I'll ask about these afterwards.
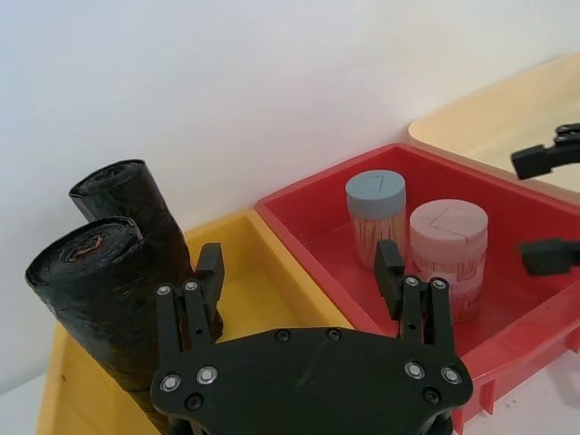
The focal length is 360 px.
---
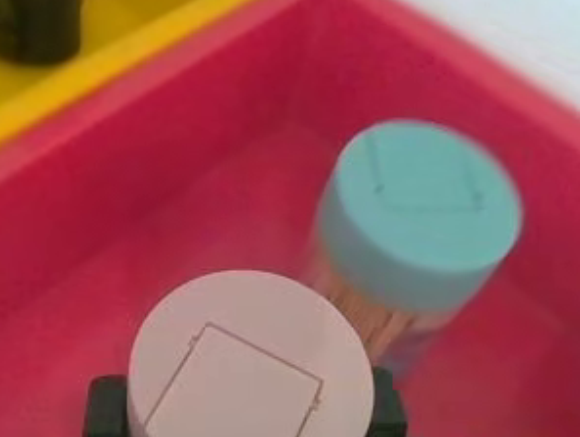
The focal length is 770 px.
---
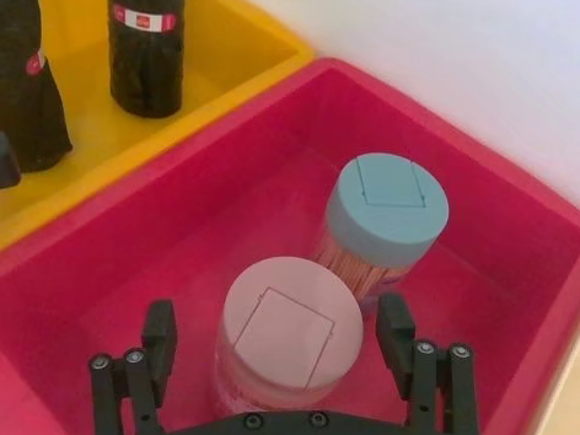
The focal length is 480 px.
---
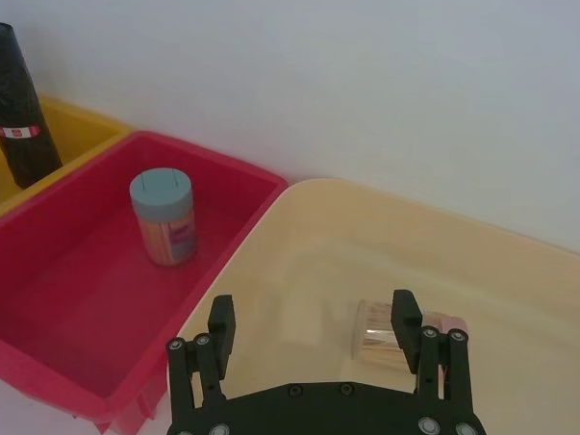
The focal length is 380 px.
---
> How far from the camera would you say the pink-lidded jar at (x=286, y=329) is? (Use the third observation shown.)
Roughly 6.4 inches from the viewpoint.
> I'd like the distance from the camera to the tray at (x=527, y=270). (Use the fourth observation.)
13.0 inches.
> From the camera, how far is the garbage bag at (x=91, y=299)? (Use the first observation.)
About 5.7 inches.
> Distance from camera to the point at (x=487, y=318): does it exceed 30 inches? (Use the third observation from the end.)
no
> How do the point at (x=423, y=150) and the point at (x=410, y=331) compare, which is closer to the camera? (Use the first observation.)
I'd say the point at (x=410, y=331).
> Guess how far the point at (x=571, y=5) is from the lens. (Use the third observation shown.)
It's about 8.5 inches away.
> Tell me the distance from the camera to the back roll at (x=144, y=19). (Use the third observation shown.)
10.1 inches.
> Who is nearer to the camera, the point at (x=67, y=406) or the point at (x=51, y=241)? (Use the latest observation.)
The point at (x=67, y=406), by the look of it.
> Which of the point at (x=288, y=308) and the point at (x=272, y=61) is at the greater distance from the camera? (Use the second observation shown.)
The point at (x=272, y=61) is more distant.
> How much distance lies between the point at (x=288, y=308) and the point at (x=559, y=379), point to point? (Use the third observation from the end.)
Just about 6.3 inches.
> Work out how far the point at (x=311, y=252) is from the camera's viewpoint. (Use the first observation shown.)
I'd estimate 15.5 inches.
